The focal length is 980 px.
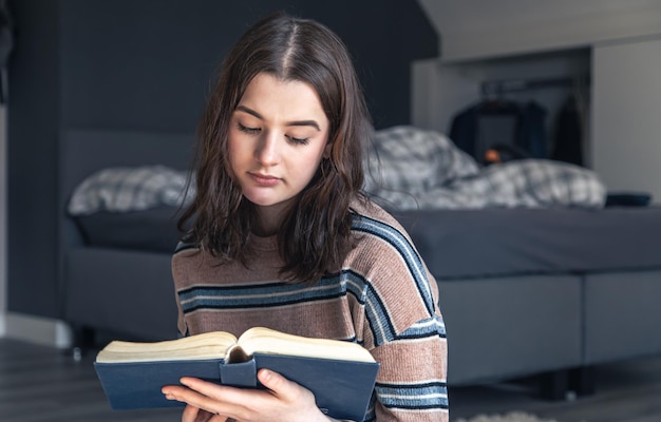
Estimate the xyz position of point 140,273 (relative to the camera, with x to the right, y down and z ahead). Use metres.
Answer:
(-0.70, 0.23, 3.61)

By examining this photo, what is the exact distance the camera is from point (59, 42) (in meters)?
4.12

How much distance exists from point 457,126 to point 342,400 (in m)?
4.98

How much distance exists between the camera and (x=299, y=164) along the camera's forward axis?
3.59ft

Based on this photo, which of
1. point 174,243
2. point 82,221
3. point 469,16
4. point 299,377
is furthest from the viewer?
point 469,16

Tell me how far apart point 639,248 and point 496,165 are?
35.4 inches

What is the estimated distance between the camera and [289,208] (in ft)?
3.88

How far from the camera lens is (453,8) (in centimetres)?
580

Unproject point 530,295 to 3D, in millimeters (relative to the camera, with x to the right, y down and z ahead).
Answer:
(600, 255, 2936)

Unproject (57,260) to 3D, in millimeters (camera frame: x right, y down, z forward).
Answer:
(-1142, 205, 4098)

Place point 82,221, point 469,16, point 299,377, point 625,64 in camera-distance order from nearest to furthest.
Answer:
point 299,377, point 82,221, point 625,64, point 469,16

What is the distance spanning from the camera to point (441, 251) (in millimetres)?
2697

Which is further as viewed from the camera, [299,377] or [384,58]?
[384,58]

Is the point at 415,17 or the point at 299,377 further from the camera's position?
the point at 415,17

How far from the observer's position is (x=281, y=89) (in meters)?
1.07

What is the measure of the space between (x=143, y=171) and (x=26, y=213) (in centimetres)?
68

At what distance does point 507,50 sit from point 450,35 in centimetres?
46

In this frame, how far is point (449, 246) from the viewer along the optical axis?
2.71 meters

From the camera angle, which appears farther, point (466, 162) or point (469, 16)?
point (469, 16)

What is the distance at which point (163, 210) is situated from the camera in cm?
366

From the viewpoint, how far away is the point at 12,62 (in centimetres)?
431

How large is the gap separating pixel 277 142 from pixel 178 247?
0.29 meters

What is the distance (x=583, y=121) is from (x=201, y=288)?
4.55 m
